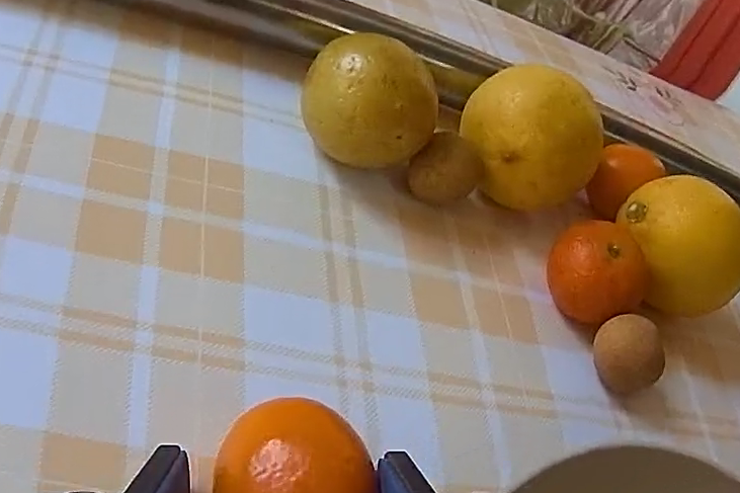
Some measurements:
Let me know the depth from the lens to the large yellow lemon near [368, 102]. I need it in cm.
23.4
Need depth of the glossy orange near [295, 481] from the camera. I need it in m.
0.136
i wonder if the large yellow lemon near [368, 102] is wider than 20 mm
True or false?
true
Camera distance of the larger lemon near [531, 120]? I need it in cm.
25.1
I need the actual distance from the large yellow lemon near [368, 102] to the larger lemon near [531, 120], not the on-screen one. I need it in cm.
6.2
